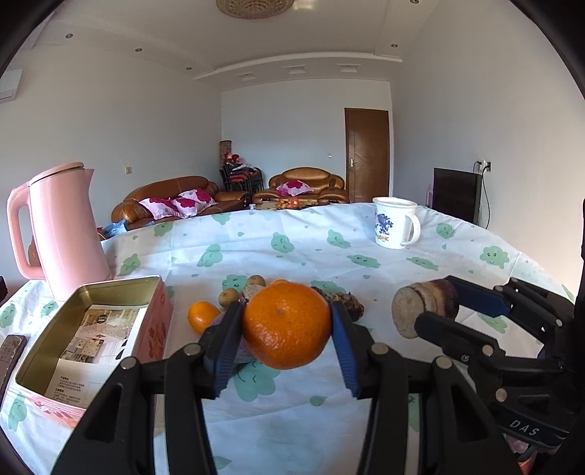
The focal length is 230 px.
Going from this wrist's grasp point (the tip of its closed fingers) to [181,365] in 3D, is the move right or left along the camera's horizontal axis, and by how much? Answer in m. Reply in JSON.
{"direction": "left", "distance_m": 0.037}

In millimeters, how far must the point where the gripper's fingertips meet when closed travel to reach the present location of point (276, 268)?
230

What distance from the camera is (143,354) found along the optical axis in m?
0.144

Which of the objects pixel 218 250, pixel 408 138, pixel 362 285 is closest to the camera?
pixel 362 285

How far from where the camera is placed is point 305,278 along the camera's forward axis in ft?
1.086

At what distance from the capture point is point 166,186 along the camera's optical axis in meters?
2.656

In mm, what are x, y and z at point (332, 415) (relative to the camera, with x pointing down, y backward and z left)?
(123, -129, -34)

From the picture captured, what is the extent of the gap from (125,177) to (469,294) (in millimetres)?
3125

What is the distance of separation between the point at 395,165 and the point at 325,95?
6.365 feet

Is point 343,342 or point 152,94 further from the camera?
point 152,94

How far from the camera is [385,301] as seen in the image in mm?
260

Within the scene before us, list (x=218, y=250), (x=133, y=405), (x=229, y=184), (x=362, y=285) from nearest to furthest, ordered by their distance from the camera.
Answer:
(x=133, y=405)
(x=362, y=285)
(x=218, y=250)
(x=229, y=184)

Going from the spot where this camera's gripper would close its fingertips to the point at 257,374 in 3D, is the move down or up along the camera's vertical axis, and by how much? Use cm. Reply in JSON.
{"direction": "down", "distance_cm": 7.3}

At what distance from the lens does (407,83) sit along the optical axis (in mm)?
2438

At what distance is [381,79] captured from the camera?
315.2 cm

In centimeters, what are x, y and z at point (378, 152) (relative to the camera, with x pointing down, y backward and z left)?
(-189.4, -381.2, -179.3)

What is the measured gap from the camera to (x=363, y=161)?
3934mm

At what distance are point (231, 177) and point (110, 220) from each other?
2389 millimetres

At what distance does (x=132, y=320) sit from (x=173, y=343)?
0.265 feet

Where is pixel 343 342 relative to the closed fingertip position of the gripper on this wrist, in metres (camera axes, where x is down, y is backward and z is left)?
(0.004, 0.044, -0.024)

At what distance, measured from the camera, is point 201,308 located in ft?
0.702

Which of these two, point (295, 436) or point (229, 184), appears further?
point (229, 184)

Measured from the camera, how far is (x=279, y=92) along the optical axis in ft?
12.140

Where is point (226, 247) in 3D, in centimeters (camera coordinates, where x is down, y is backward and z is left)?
(-0.5, -42.5, 11.6)

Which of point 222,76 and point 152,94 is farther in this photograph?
point 222,76

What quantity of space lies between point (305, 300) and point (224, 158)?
179.45 inches

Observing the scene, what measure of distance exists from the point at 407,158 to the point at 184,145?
146.71 inches
